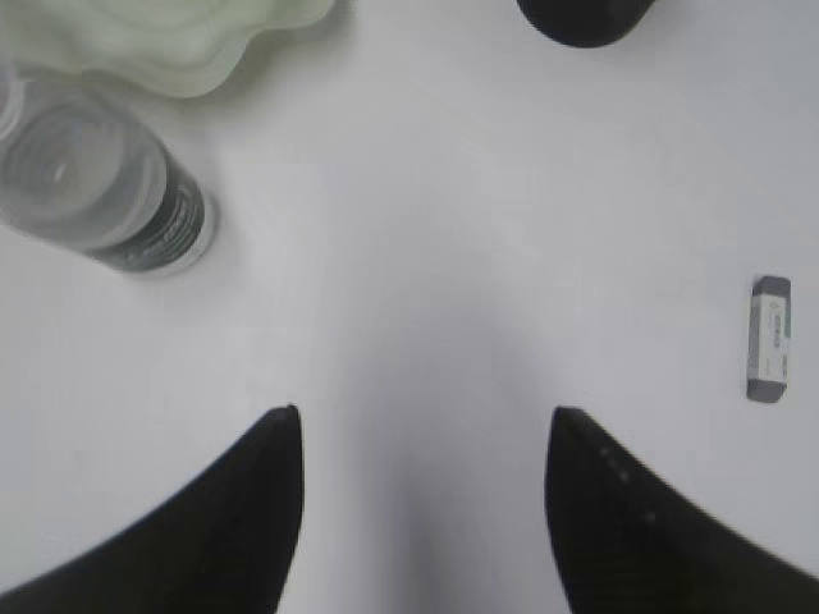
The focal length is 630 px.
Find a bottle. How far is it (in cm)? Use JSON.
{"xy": [92, 184], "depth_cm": 21.0}
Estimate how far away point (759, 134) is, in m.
0.348
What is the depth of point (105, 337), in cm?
30.9
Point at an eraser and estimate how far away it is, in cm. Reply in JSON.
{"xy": [769, 348], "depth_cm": 32.1}
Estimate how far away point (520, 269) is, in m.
0.328
